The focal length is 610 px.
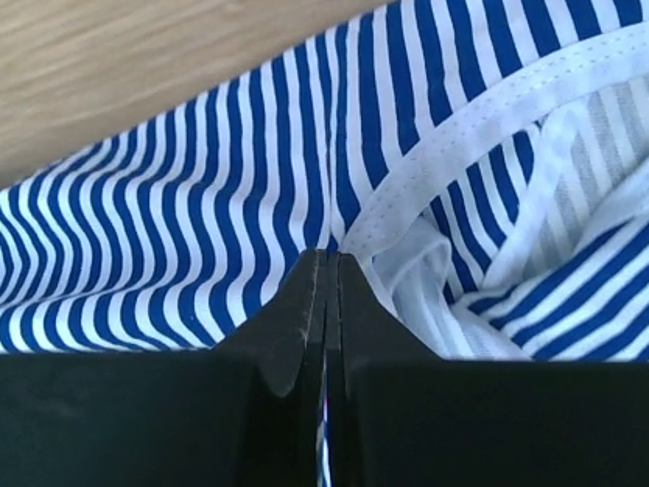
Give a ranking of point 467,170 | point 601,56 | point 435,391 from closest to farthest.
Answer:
point 435,391 < point 601,56 < point 467,170

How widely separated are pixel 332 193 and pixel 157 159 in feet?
0.254

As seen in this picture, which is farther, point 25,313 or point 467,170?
point 25,313

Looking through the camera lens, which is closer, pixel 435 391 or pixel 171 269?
pixel 435 391

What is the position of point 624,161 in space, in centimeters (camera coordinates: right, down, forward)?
(9.3, -2.6, 18.5)

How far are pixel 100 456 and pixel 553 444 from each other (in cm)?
2.4

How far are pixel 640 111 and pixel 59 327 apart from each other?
0.224 metres

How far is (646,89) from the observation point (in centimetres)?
17.9

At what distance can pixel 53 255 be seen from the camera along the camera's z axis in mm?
262

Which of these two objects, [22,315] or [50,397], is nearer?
[50,397]

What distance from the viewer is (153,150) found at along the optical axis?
24.4 centimetres

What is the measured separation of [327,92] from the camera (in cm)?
21.4

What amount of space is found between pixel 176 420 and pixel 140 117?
0.234 meters

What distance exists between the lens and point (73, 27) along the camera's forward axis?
24.7 centimetres

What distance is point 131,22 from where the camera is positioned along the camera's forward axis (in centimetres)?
23.9

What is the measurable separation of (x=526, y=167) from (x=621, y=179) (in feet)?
0.095

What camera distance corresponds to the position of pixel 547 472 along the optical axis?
0.032m

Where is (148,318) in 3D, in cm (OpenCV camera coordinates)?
(-6.6, 2.8, 23.3)

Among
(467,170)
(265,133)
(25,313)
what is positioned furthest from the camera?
(25,313)

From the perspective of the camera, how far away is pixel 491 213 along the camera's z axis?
0.651ft

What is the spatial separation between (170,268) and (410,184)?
0.102 metres

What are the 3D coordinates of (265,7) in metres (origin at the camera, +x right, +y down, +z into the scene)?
(-0.022, -0.088, 0.221)

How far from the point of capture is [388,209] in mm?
198
